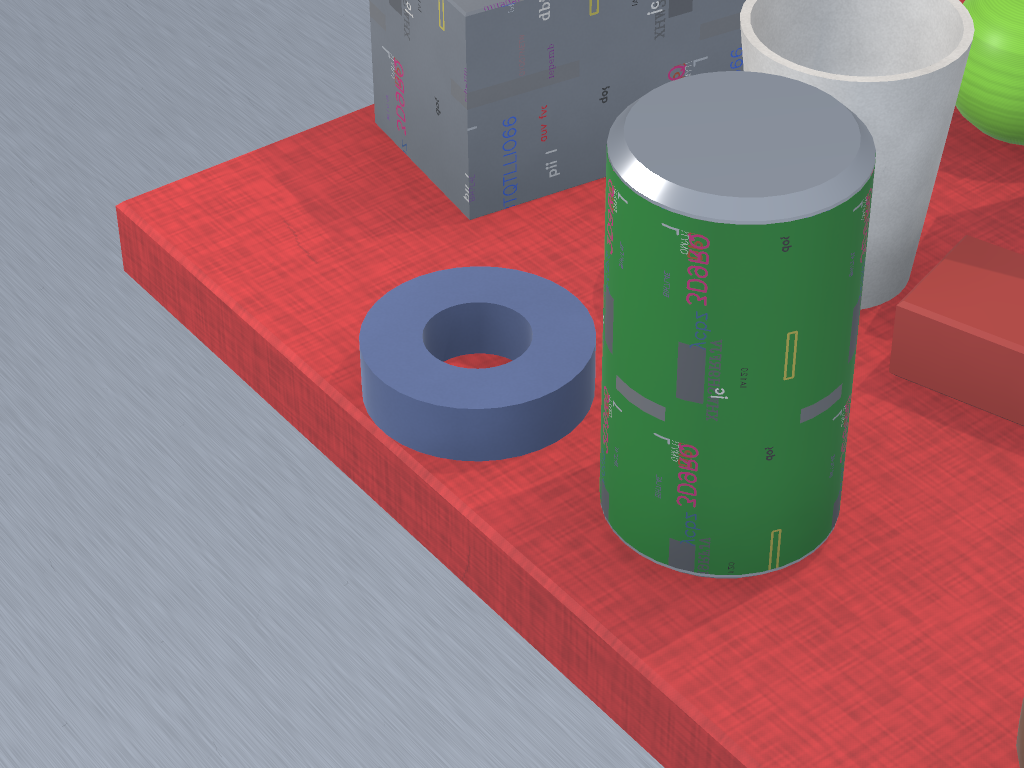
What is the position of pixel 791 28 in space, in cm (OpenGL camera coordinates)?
(8.5, 10.8, -73.2)

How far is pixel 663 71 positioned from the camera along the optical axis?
784 mm

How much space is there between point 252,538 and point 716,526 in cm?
130.6

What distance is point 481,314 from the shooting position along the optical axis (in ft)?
2.341

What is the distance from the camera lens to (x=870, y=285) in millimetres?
732

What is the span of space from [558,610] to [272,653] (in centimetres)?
118.4

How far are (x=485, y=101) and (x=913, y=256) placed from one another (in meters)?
0.141

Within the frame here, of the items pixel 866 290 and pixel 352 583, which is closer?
pixel 866 290

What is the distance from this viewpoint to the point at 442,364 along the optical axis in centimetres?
68.7

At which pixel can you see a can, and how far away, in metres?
(731, 319), 0.586 metres

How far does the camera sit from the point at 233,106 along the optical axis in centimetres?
241.4

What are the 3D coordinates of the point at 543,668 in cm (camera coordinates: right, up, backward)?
(2.3, -21.1, -178.8)

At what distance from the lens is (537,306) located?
709 millimetres

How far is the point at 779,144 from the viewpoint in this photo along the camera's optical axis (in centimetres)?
58.7

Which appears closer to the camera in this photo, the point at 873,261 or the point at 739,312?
the point at 739,312

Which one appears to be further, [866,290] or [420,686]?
[420,686]

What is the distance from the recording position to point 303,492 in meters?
1.948

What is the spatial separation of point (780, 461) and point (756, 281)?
59 millimetres
